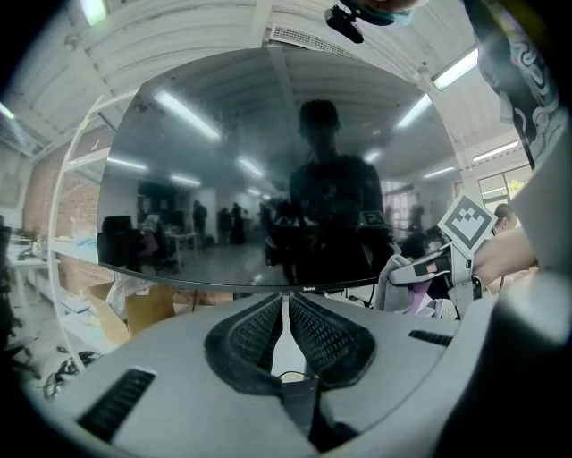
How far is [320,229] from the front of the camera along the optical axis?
0.229 m

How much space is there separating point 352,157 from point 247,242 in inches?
9.85

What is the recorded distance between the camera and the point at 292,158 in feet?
0.766

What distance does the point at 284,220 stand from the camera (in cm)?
23.6

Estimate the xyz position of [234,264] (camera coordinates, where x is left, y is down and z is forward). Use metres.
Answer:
(0.093, 0.072, 0.237)

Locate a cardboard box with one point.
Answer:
(147, 309)

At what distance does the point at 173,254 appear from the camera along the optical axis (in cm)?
23.7

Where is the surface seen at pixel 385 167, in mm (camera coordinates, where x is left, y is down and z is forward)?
(-206, -119, 225)

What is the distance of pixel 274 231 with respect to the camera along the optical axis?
23.9 centimetres

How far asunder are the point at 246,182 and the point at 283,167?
74 mm

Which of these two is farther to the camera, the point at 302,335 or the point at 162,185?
the point at 162,185

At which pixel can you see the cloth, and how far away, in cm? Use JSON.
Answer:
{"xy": [390, 293], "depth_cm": 18.8}

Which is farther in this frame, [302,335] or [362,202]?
[362,202]

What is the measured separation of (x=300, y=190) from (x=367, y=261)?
190 mm

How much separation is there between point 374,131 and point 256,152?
0.866 feet

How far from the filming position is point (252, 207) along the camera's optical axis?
0.239 meters

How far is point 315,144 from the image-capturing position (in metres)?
0.224

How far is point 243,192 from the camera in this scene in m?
0.239
